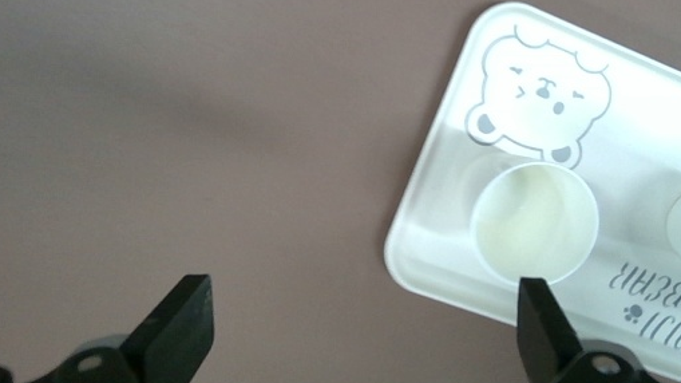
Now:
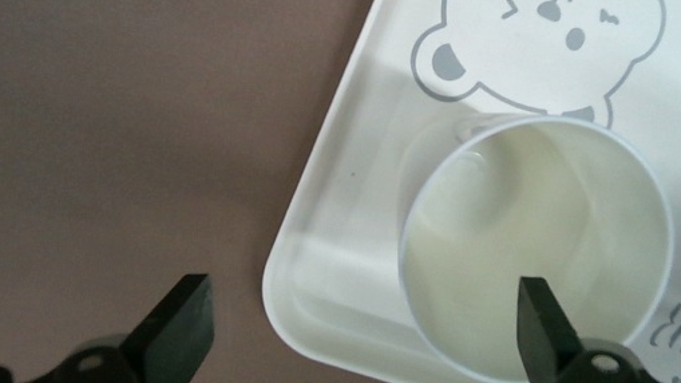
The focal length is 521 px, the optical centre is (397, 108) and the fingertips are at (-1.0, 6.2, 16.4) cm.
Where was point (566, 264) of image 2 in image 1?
[554, 236]
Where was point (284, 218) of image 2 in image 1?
[395, 214]
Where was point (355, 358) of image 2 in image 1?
[439, 293]
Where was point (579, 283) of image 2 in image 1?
[557, 241]
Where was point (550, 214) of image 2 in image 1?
[546, 209]
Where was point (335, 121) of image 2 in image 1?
[423, 160]
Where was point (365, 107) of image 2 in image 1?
[440, 150]
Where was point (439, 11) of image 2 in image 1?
[480, 95]
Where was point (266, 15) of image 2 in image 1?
[383, 99]
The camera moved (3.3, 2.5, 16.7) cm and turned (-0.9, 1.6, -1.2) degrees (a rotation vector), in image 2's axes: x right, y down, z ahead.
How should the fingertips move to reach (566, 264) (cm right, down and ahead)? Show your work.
In image 1: (554, 236)
Lens distortion: small
With the camera's turn undone = (554, 236) rotated by (0.9, -1.6, 1.2) degrees = (535, 229)
Parallax in y = 229 - 264 = -35 px
Pixels from centre = 229 - 108 = 121 px
Depth = (focal length · move down - pixels from centre · move ahead) / parallax = (521 · 2.5 - 121 · 16.7) / (-35) = (1302.5 - 2020.7) / (-35) = -718.2 / (-35) = 20.5 cm
Right of the camera = (x - centre x) · depth / focal length = (566 - 397) · 20.5 / 521 = 6.6 cm
Down from the camera = (y - centre y) · depth / focal length = (264 - 108) · 20.5 / 521 = 6.1 cm
From the fingertips = (right, down, depth) - fingertips = (6.6, 6.1, 20.5) - (-1.0, 6.2, 16.4) = (7.6, -0.1, 4.1) cm
If I closed now, would that point be between the fingertips? no
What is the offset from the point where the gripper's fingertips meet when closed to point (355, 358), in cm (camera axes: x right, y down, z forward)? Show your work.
In image 1: (439, 293)
Lens distortion: small
With the camera's turn undone = (439, 293) rotated by (0.9, -1.6, 1.2) degrees = (420, 284)
Parallax in y = 284 - 358 = -74 px
Pixels from centre = 284 - 108 = 176 px
Depth = (focal length · move down - pixels from centre · move ahead) / parallax = (521 · 2.5 - 176 · 16.7) / (-74) = (1302.5 - 2939.2) / (-74) = -1636.7 / (-74) = 22.1 cm
Right of the camera = (x - centre x) · depth / focal length = (355 - 397) · 22.1 / 521 = -1.8 cm
Down from the camera = (y - centre y) · depth / focal length = (358 - 108) · 22.1 / 521 = 10.6 cm
From the fingertips = (right, down, depth) - fingertips = (-1.8, 10.6, 22.1) - (-1.0, 6.2, 16.4) = (-0.8, 4.4, 5.7) cm
If I closed now, would that point be between the fingertips? no
